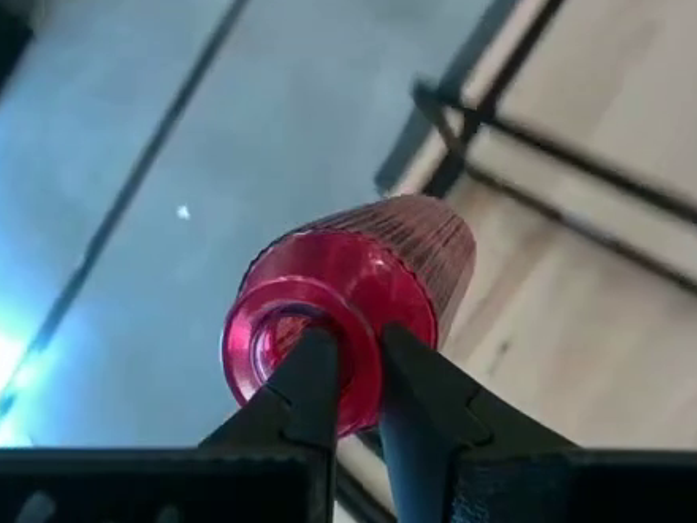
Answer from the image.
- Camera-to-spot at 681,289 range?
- around 15.0 inches
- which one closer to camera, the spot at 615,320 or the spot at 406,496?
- the spot at 406,496
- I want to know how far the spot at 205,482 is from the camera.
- around 1.4 inches
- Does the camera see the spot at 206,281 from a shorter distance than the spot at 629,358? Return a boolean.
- false
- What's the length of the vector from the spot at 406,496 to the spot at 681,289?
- around 14.7 inches
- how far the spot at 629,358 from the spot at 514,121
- around 7.7 inches
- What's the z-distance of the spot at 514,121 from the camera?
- around 15.8 inches
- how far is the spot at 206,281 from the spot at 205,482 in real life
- around 66.1 inches
